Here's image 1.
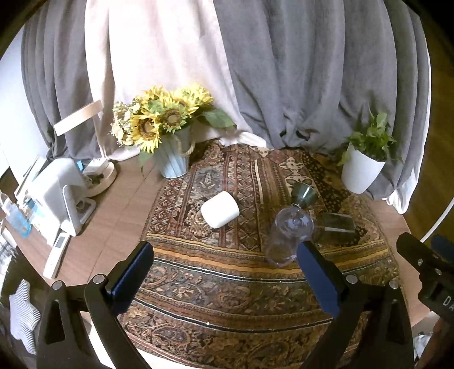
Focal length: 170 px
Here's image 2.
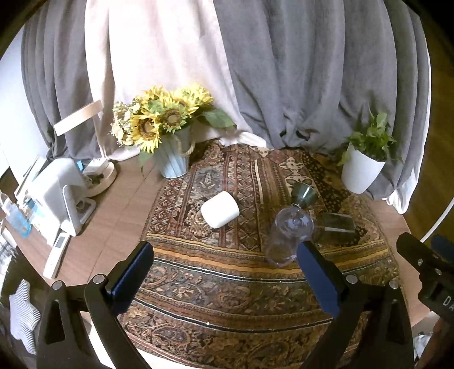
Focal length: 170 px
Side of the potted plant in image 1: left.
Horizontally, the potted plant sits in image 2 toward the left.
